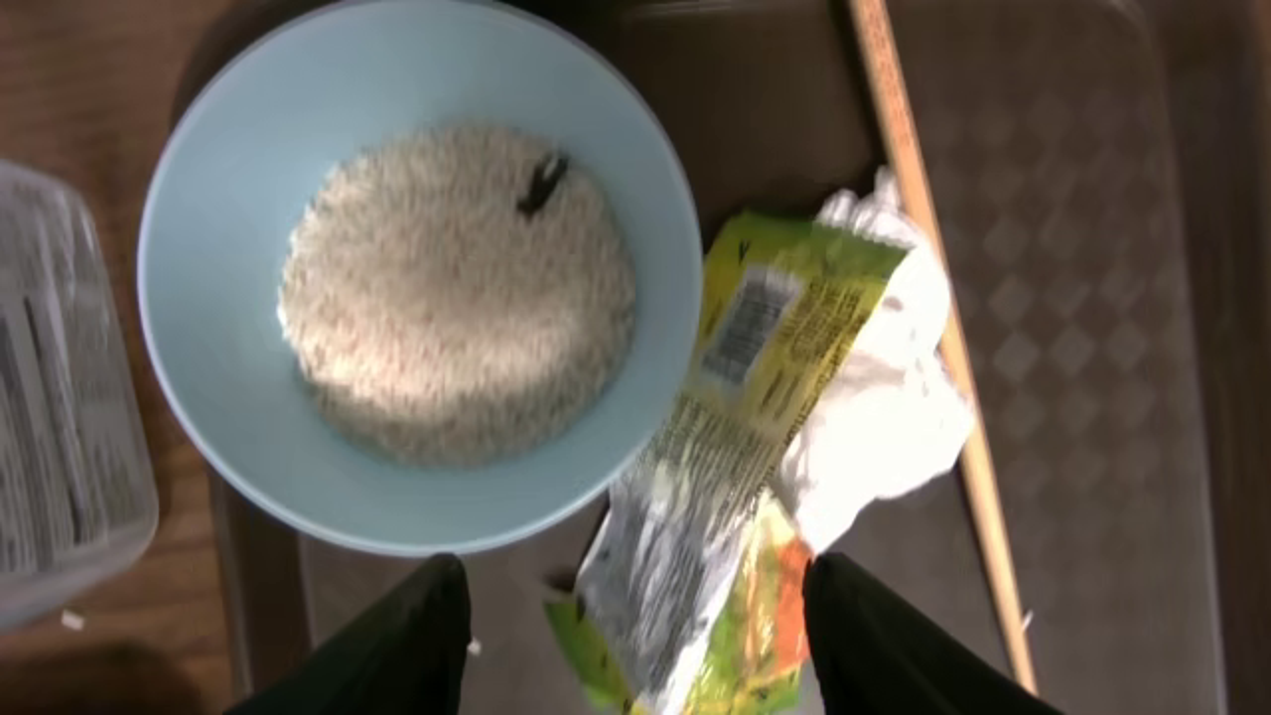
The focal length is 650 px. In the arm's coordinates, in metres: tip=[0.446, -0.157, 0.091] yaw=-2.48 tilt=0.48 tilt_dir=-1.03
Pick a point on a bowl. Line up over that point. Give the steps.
Bowl: at (386, 68)
Where the gripper would land: (615, 485)
Offset right in the image ≈ -0.057 m
Offset up in the image ≈ 0.103 m
Image right, in the arm's axes = (cos(yaw), sin(yaw)) = (cos(-2.48), sin(-2.48)) = (-0.789, -0.614)
Image up, in the arm's axes = (-sin(yaw), cos(yaw)) = (0.614, -0.789)
Move = offset right × image right + offset up × image up = -0.057 × (-0.789, -0.614) + 0.103 × (0.614, -0.789) = (0.108, -0.046) m
Goal = tip + move = (0.446, -0.157) + (0.108, -0.046) = (0.554, -0.203) m
Length of the move = √(0.108² + (-0.046)²) = 0.117 m
Lined up already (within 0.02 m)? 0.117 ≥ 0.02, so no
